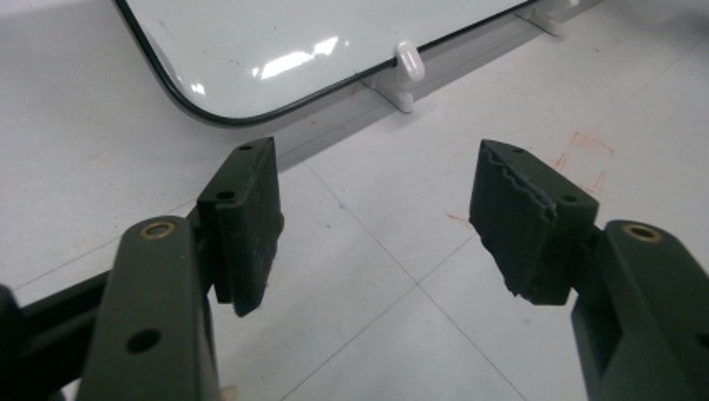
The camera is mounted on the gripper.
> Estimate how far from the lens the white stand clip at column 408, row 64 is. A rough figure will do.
Approx. 0.19m
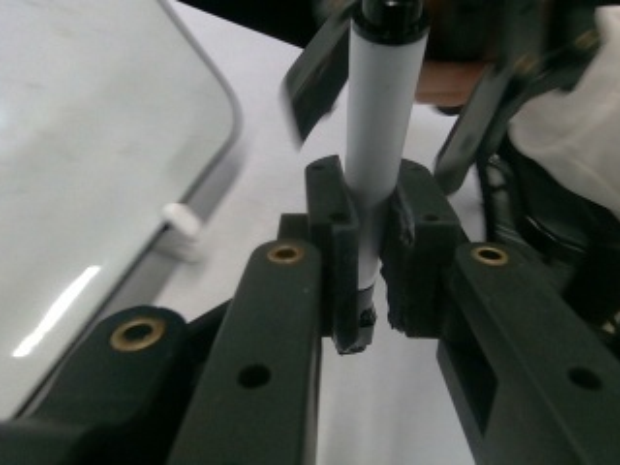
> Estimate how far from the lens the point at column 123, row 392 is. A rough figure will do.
Approx. 0.06m
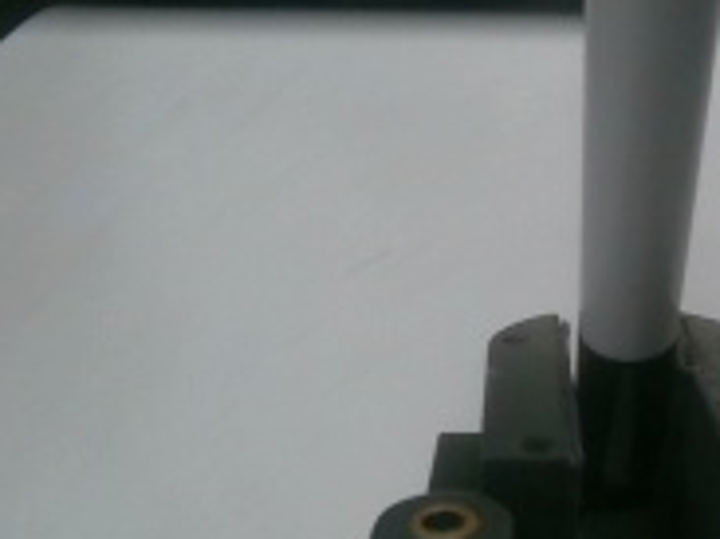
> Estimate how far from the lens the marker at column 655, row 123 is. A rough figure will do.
Approx. 0.08m
